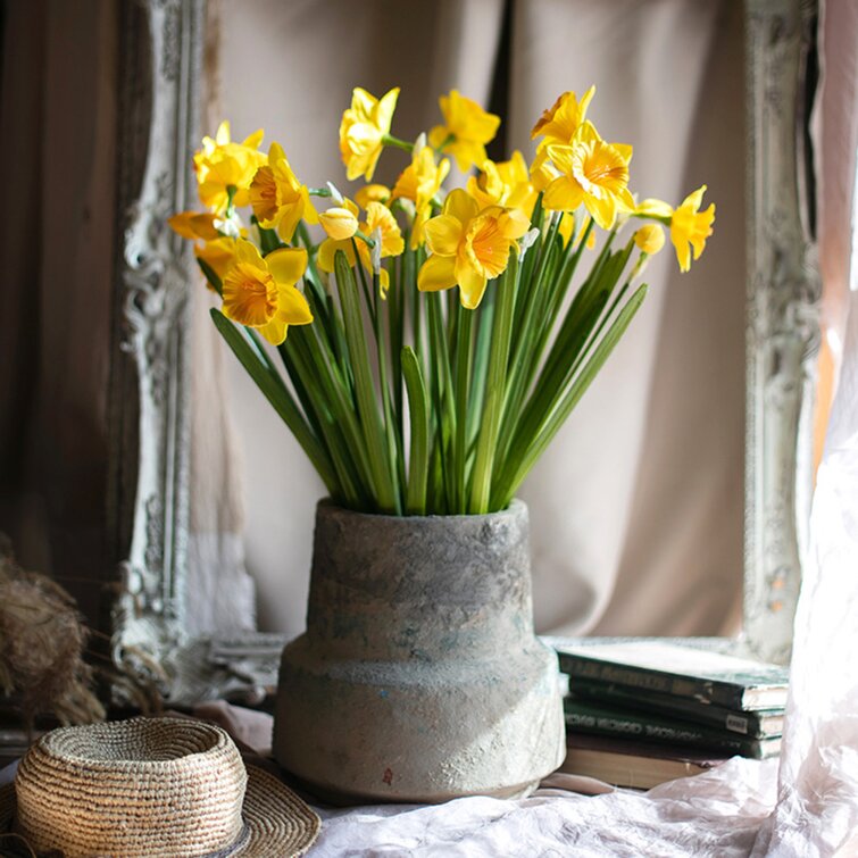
What's the camera depth reading for the green leaf located at column 364, row 386?
[A] 1.14 meters [B] 2.03 meters
A
Which is at less depth: the rustic concrete vase or the point at column 27, row 231?
[A] the point at column 27, row 231 [B] the rustic concrete vase
B
Looking at this photo, what's the depth of the stack of book?
[A] 0.61 meters [B] 1.27 meters
B
Is it the case that the point at column 774, row 632 lies farther from the camera than the bouquet of daffodils?
[A] No [B] Yes
B
